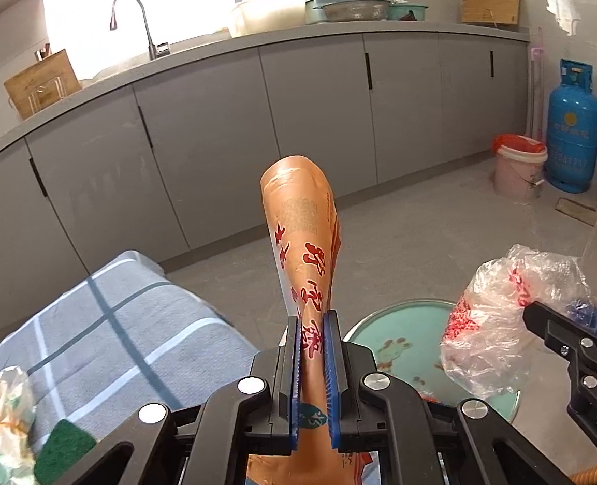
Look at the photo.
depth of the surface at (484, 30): 1.140m
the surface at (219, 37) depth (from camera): 1.291m
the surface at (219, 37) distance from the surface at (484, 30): 1.322m
